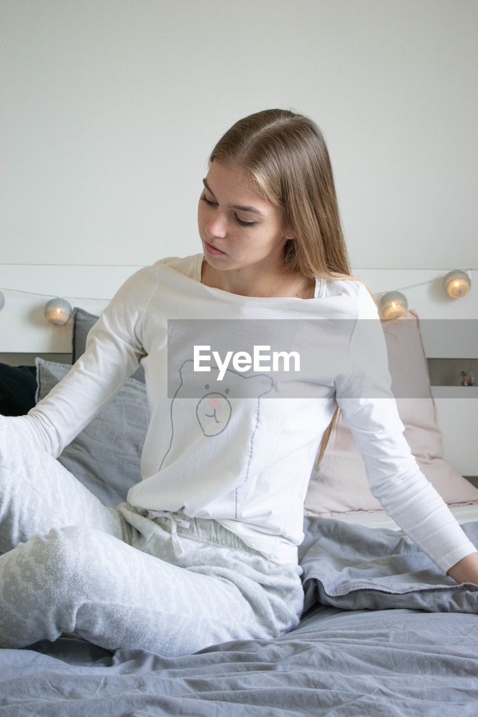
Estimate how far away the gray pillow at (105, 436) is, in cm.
145.0
